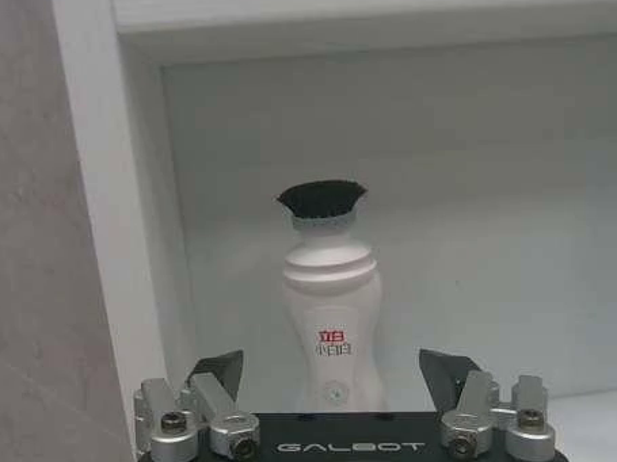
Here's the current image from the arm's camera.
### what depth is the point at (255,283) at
Around 262 millimetres

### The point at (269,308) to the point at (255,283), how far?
Around 15 millimetres

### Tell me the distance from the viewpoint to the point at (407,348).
Around 283 millimetres

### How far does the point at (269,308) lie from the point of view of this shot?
Around 266 millimetres

